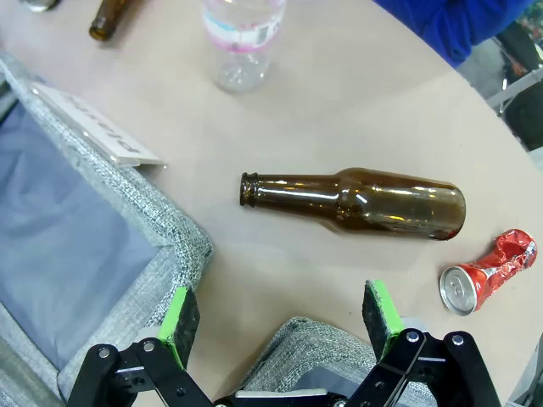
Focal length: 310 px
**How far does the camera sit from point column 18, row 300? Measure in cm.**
Close to 20.9 centimeters.

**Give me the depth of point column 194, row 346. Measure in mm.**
Maybe 235 millimeters.

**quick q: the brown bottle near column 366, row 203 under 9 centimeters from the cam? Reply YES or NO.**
NO.

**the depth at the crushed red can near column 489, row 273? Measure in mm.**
Its depth is about 235 millimeters.

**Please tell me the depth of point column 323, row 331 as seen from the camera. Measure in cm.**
Maybe 23.8 centimeters.

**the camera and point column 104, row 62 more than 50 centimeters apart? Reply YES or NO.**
NO.

